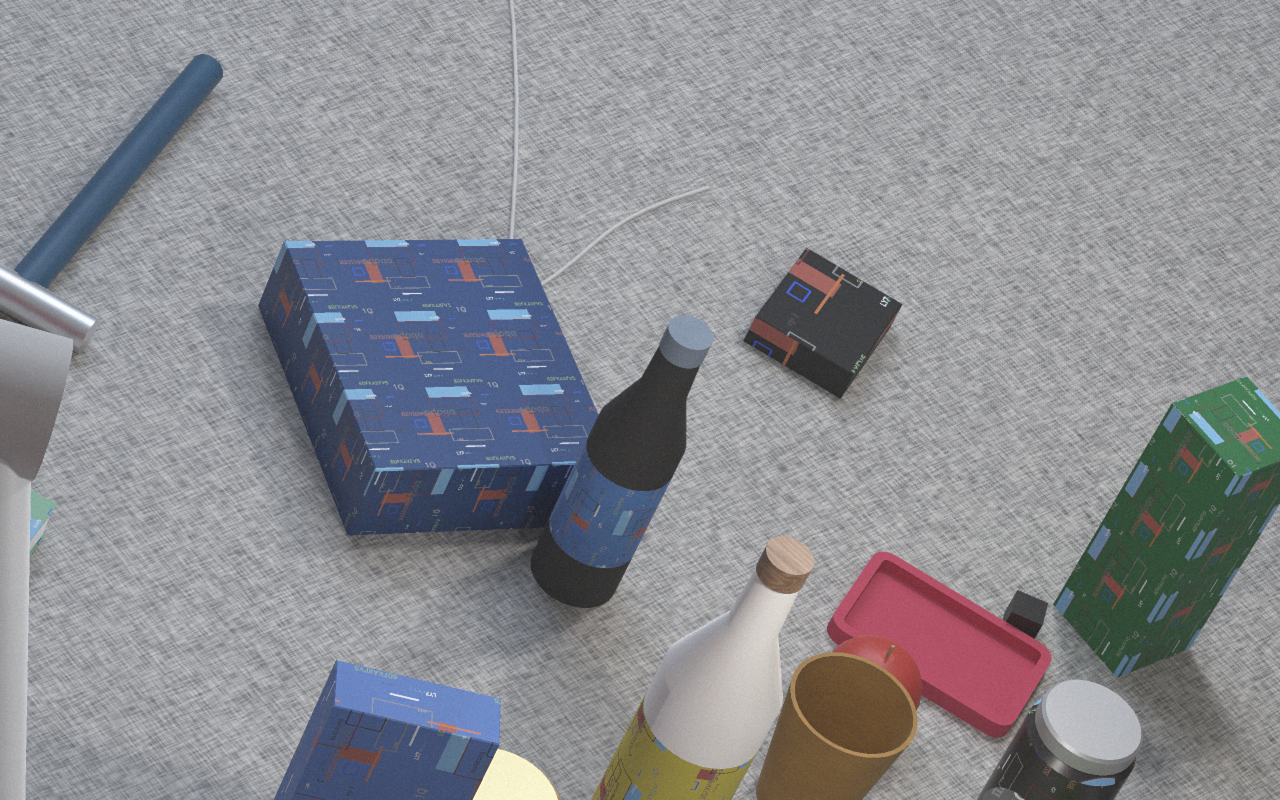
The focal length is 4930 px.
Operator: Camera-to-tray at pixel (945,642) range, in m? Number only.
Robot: 3.31
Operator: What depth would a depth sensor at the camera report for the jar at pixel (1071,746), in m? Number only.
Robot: 3.08
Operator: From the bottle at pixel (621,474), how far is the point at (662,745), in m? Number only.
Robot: 0.25
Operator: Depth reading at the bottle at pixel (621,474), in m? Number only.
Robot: 3.13
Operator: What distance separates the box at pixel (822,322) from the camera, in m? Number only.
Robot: 3.45
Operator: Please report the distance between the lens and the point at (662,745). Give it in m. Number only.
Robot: 2.95
